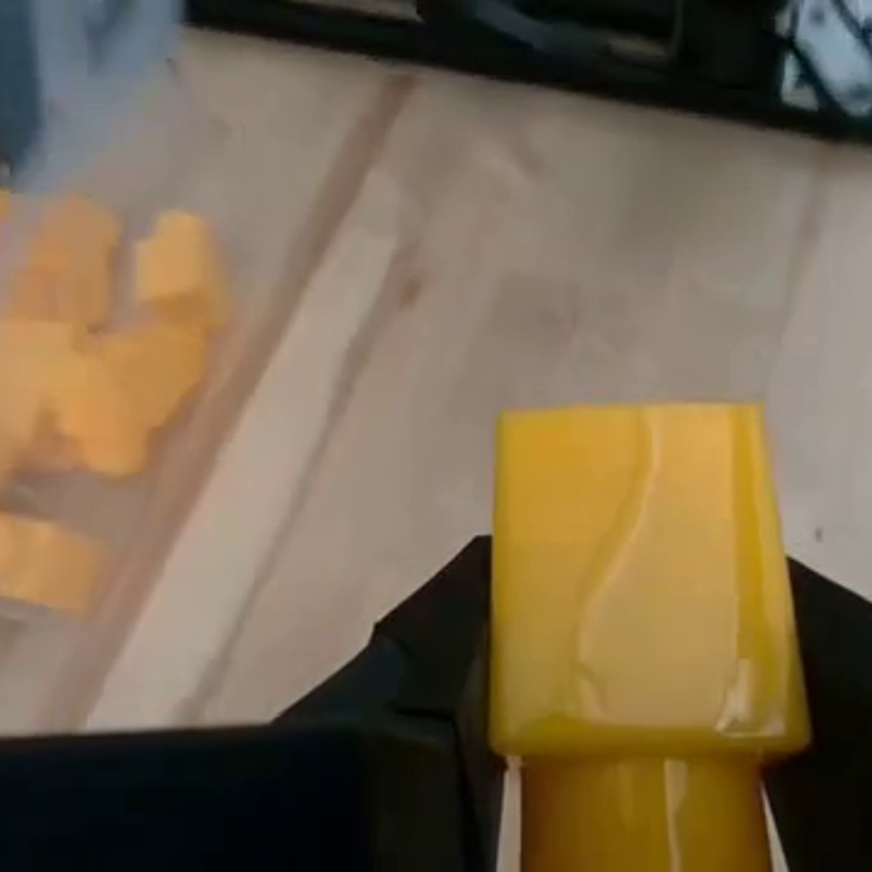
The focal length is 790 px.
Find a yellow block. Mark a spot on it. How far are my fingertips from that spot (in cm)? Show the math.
Where the fingertips would meet: pixel (630, 573), depth: about 10.9 cm
Yellow block: pixel (645, 652), depth: about 7.7 cm
Forward = object depth - fingertip depth = 7.7 - 10.9 = -3.2 cm
Right of the fingertips: about -0.2 cm
Down from the fingertips: about 0.2 cm
Distance = sqrt(forward^2 + right^2 + down^2) = sqrt((-3.2)^2 + (-0.2)^2 + 0.2^2) = 3.2 cm
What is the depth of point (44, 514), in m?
0.337
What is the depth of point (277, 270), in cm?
41.4
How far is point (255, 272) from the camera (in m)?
0.414
